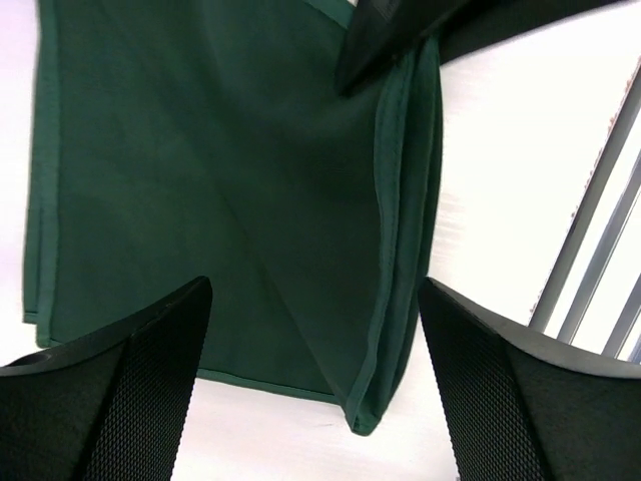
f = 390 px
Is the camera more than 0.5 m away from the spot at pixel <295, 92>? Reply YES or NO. NO.
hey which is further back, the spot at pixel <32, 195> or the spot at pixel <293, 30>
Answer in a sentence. The more distant is the spot at pixel <32, 195>.
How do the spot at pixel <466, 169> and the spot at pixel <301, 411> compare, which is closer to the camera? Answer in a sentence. The nearer one is the spot at pixel <466, 169>.
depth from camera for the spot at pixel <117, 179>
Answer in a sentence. It's about 0.224 m away.
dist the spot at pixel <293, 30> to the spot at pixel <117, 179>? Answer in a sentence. They're about 0.128 m apart.
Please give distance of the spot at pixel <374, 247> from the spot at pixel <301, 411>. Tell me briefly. ~0.125 m
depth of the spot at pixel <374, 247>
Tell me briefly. Approximately 0.217 m.
